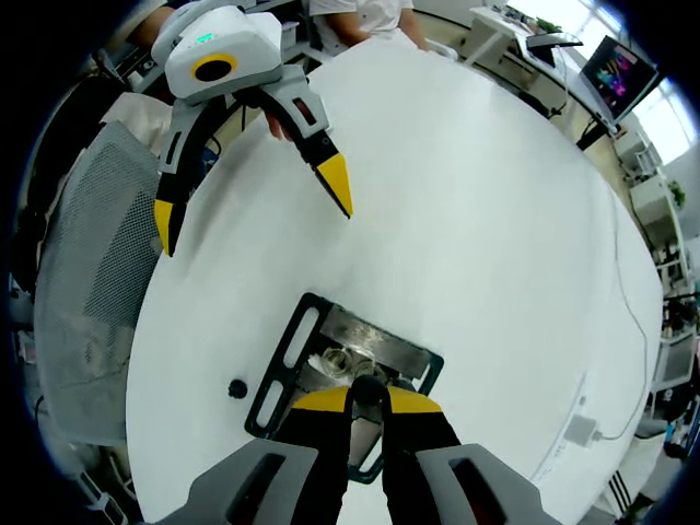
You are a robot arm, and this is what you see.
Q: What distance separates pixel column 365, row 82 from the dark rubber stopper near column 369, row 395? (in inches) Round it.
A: Close to 15 inches.
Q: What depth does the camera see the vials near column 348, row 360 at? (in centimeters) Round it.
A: Looks like 14 centimeters.
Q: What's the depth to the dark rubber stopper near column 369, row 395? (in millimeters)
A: The dark rubber stopper near column 369, row 395 sits about 115 millimeters away.
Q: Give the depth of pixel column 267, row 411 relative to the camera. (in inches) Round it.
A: About 7 inches from the camera.
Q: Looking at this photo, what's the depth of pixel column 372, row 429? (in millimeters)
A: It's roughly 155 millimeters from the lens.
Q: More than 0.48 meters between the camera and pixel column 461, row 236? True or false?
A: false
